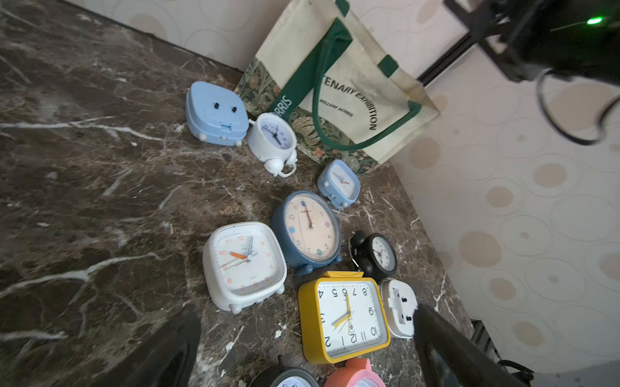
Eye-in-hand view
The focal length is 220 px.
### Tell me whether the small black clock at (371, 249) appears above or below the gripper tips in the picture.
above

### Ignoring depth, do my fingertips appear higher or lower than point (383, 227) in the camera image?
lower

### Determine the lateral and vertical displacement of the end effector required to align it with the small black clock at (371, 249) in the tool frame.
right: 4.8 inches; down: 7.3 inches

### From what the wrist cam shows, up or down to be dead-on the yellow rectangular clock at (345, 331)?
down

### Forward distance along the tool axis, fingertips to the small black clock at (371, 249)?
about 10.2 inches

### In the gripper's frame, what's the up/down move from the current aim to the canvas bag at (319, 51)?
up: 4.7 inches

